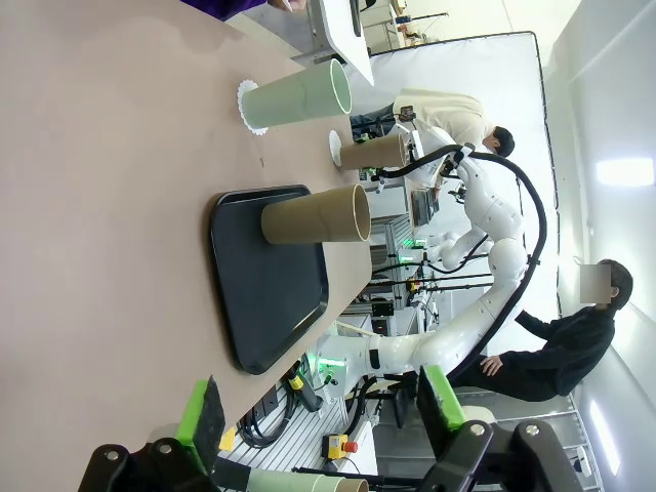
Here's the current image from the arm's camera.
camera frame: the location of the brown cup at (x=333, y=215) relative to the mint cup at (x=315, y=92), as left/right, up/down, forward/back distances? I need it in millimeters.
right by 26 / down by 177 / forward by 20
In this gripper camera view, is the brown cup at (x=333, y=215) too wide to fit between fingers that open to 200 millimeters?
No
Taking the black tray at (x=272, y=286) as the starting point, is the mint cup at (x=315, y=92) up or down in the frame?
up
